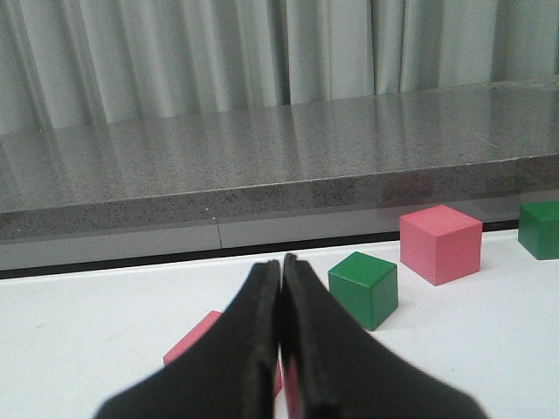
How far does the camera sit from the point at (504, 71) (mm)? 1146 millimetres
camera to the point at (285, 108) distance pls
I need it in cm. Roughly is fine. 109 centimetres
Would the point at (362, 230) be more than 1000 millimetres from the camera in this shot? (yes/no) No
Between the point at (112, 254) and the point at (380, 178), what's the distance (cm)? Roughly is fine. 37 centimetres
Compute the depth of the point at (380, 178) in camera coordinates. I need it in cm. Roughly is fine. 53 centimetres
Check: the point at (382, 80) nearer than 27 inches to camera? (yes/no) No
